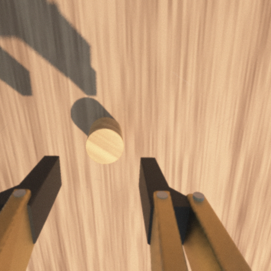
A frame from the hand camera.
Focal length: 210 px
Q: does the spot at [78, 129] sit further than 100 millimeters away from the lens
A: Yes.
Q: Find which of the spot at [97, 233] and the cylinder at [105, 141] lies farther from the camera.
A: The spot at [97, 233].
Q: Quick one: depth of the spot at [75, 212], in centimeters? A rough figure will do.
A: 23 centimeters.
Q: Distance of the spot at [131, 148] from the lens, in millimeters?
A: 215 millimeters.
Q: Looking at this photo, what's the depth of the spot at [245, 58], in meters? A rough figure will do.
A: 0.20 meters.
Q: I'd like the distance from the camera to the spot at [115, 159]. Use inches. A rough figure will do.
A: 7 inches.
